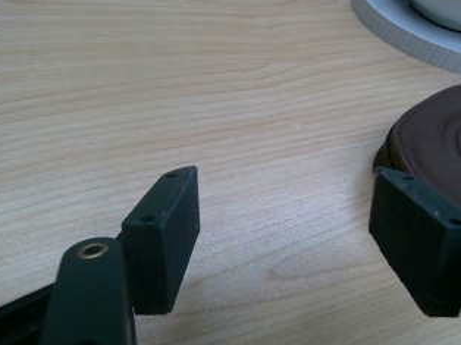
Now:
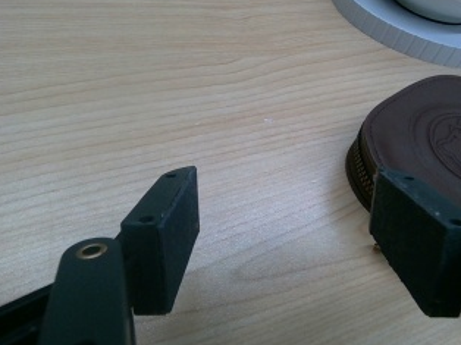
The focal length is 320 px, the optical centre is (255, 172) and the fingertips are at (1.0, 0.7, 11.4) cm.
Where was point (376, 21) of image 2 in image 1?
[398, 30]
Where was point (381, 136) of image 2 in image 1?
[411, 142]
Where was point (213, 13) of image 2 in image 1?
[239, 21]
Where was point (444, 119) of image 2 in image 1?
out of view
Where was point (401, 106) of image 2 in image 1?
[429, 113]
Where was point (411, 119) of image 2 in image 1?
[439, 126]
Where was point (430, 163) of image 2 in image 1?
[460, 169]
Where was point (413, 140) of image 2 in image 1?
[442, 146]
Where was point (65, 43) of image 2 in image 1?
[101, 48]
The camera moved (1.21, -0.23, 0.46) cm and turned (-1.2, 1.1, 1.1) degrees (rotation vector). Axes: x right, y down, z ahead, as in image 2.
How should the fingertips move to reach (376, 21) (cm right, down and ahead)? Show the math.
Match in image 1: (398, 30)
Lens distortion: small
Corrected for the turn = (398, 30) rotated by (1.2, -1.1, -1.1) degrees = (389, 20)
Shift in x = 389 − 376 = 13 px
Pixels from centre = 389 − 255 = 134 px
Depth = (focal length × move right − pixels from centre × move ahead) ÷ shift = (320 × 1.21 − 134 × 0.46) ÷ 13 = (387.2 − 61.64) ÷ 13 = 325.56 ÷ 13 = 25.0 cm
Right of the camera = (x − centre x) × depth ÷ focal length = (376 − 255) × 25.0 ÷ 320 = 9.5 cm
Down from the camera = (y − centre y) × depth ÷ focal length = (21 − 172) × 25.0 ÷ 320 = -11.8 cm
From the fingertips = (right, down, depth) − fingertips = (9.5, -11.8, 25.0) − (1.0, 0.7, 11.4) = (8.5, -12.5, 13.6) cm
If I closed now, would that point be between the fingertips? no
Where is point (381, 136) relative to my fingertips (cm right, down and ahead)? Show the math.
Match in image 1: (411, 142)
Lens distortion: small
Corrected for the turn = (411, 142) rotated by (1.2, -1.1, -1.1) degrees = (403, 133)
Shift in x = 403 − 381 = 22 px
Pixels from centre = 403 − 255 = 148 px
Depth = (focal length × move right − pixels from centre × move ahead) ÷ shift = (320 × 1.21 − 148 × 0.46) ÷ 22 = (387.2 − 68.08) ÷ 22 = 319.12 ÷ 22 = 14.5 cm
Right of the camera = (x − centre x) × depth ÷ focal length = (381 − 255) × 14.5 ÷ 320 = 5.7 cm
Down from the camera = (y − centre y) × depth ÷ focal length = (136 − 172) × 14.5 ÷ 320 = -1.6 cm
From the fingertips = (right, down, depth) − fingertips = (5.7, -1.6, 14.5) − (1.0, 0.7, 11.4) = (4.7, -2.3, 3.1) cm
If I closed now, would that point be between the fingertips? no
